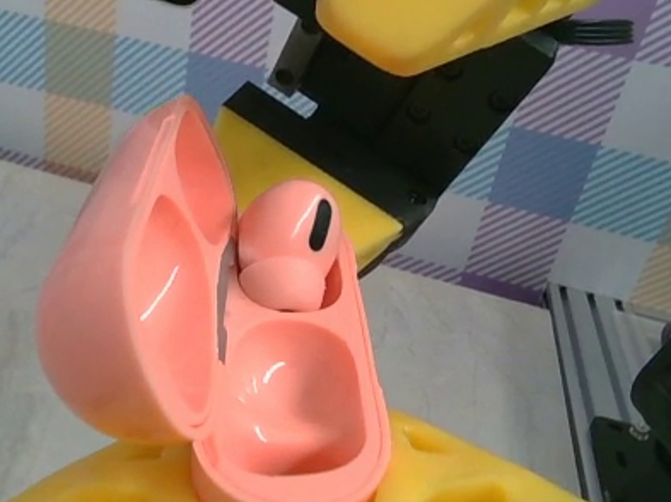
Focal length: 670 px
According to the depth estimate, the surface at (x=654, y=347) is 27.2 in from the camera.
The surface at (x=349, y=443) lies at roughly 3.0 in from the camera.
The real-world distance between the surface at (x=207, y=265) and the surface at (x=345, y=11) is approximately 1.5 in.
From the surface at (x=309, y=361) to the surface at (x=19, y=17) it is 31.1 in.
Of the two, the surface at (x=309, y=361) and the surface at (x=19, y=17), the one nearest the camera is the surface at (x=309, y=361).
